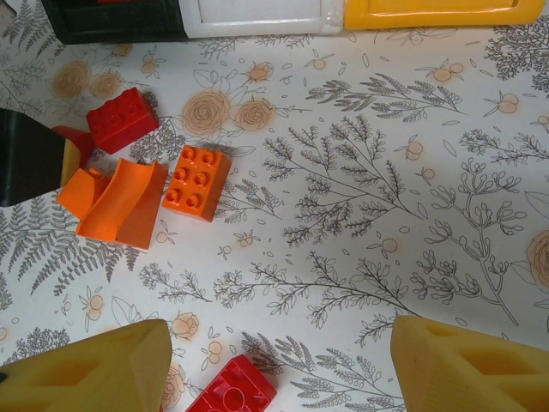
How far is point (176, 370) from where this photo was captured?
0.718ft

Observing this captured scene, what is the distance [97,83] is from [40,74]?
0.227 feet

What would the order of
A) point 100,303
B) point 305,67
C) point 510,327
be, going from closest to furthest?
point 510,327 < point 100,303 < point 305,67

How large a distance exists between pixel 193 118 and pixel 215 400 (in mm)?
202

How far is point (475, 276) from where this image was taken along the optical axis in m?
0.20

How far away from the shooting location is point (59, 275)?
0.26 meters

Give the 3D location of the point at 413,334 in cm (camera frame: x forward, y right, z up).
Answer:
(7.9, 3.3, -3.1)

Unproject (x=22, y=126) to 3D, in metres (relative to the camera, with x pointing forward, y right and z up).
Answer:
(0.203, -0.156, 0.048)

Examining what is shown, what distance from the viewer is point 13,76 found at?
32.7cm

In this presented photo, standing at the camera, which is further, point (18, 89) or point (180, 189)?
point (18, 89)

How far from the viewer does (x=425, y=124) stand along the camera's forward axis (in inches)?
9.10

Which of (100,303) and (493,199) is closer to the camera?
(493,199)

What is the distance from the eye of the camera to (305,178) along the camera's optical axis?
23.7cm

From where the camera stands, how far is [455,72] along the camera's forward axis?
0.24 metres

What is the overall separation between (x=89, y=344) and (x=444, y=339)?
0.263 ft

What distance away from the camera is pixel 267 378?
0.676 feet

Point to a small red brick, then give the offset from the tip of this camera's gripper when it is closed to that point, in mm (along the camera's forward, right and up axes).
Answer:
(232, 390), offset (96, -26, -70)

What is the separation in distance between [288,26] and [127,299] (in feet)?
0.75
